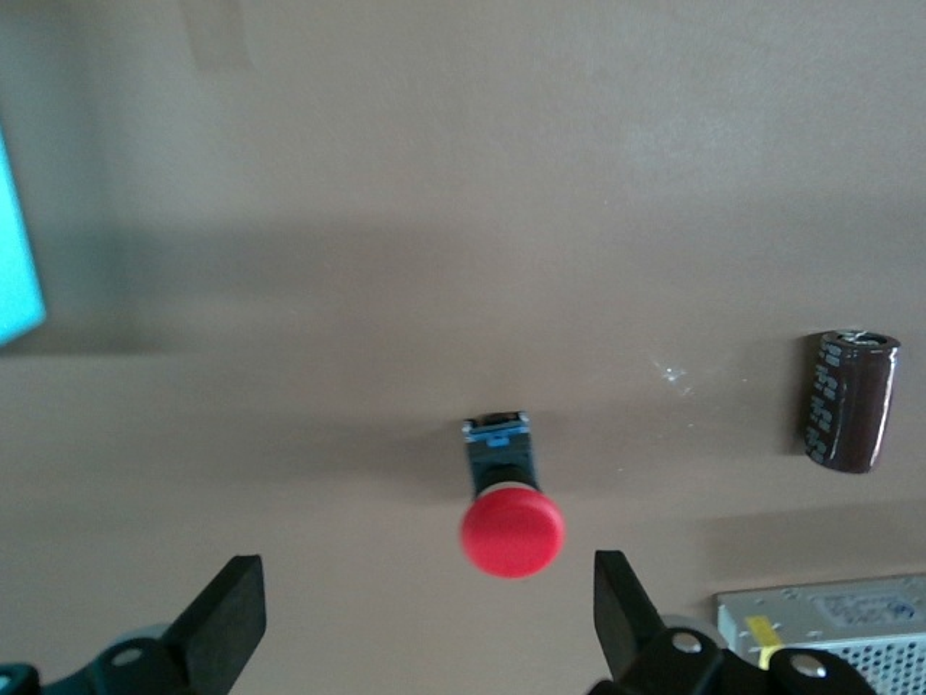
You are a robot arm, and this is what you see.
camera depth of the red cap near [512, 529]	20.3 cm.
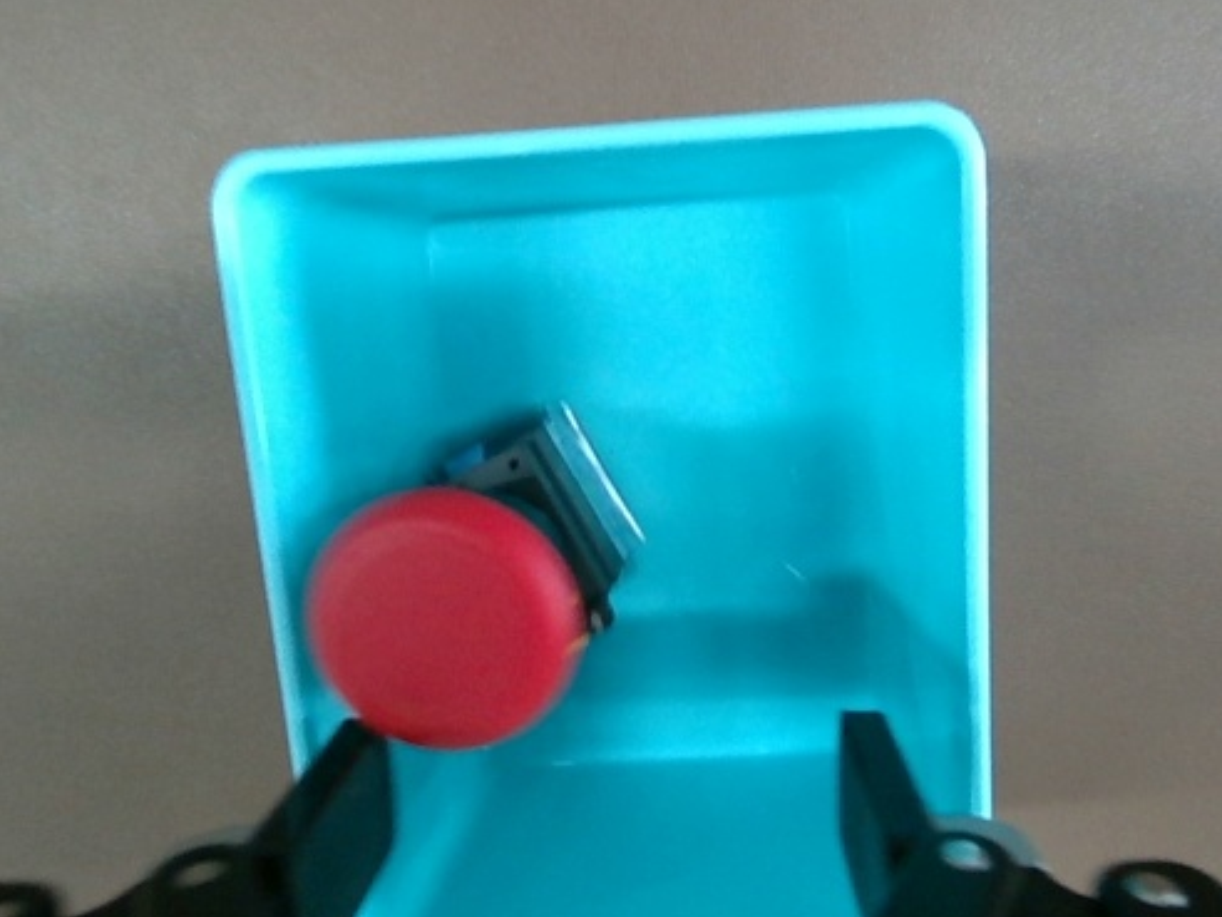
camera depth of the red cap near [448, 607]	13.2 cm.
